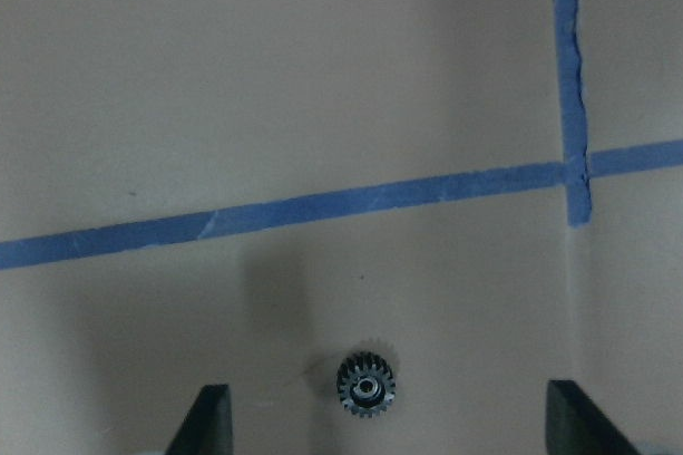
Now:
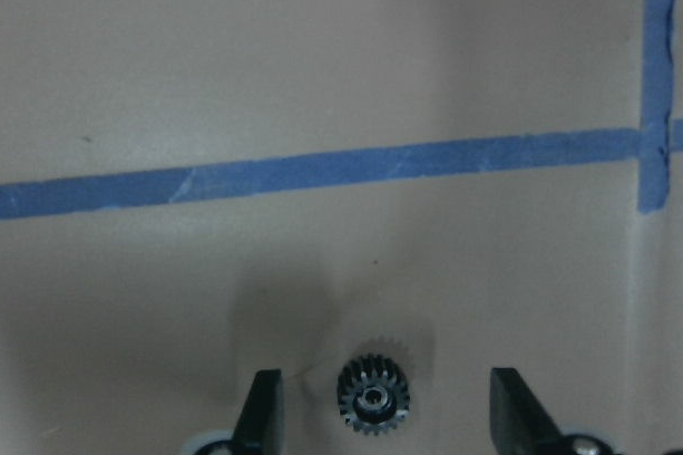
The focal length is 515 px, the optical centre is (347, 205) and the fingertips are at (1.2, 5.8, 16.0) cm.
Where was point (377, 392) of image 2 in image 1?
[369, 382]
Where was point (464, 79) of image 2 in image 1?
[422, 131]
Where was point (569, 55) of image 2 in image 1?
[503, 108]
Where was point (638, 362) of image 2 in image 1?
[582, 348]
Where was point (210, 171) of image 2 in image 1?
[228, 213]
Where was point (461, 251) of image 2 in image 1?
[430, 265]
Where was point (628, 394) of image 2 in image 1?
[577, 375]
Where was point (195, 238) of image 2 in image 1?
[218, 266]
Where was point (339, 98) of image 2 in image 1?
[326, 151]
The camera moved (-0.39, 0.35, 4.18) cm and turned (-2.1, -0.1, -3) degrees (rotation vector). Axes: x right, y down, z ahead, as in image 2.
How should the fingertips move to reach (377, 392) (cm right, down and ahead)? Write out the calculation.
In image 1: (369, 382)
Lens distortion: small
Corrected for the turn = (369, 382) rotated by (2.1, 0.1, 3) degrees = (361, 362)
Disparity in y = 362 - 392 = -30 px
Pixels from centre = 362 - 205 = 157 px
Depth = (focal length * move down - pixels from centre * move ahead) / disparity = (515 * 0.35 - 157 * 4.18) / (-30) = (180.25 - 656.26) / (-30) = -476.01 / (-30) = 15.9 cm
Right of the camera = (x - centre x) * depth / focal length = (377 - 347) * 15.9 / 515 = 0.9 cm
Down from the camera = (y - centre y) * depth / focal length = (392 - 205) * 15.9 / 515 = 5.8 cm
Offset = (right, down, depth) - fingertips = (0.9, 5.8, 15.9) - (1.2, 5.8, 16.0) = (-0.3, 0.0, -0.1) cm
Is that point where the fingertips would close? yes
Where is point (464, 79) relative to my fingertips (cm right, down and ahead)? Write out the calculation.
In image 1: (422, 131)
Lens distortion: small
Corrected for the turn = (422, 131) rotated by (2.1, 0.1, 3) degrees = (428, 116)
Disparity in y = 116 - 79 = 37 px
Pixels from centre = 116 - 205 = -89 px
Depth = (focal length * move down - pixels from centre * move ahead) / disparity = (515 * 0.35 - (-89) * 4.18) / 37 = (180.25 - (-372.02)) / 37 = 552.27 / 37 = 14.9 cm
Right of the camera = (x - centre x) * depth / focal length = (464 - 347) * 14.9 / 515 = 3.4 cm
Down from the camera = (y - centre y) * depth / focal length = (79 - 205) * 14.9 / 515 = -3.6 cm
Offset = (right, down, depth) - fingertips = (3.4, -3.6, 14.9) - (1.2, 5.8, 16.0) = (2.2, -9.4, -1.1) cm
Is that point where the fingertips would close? no
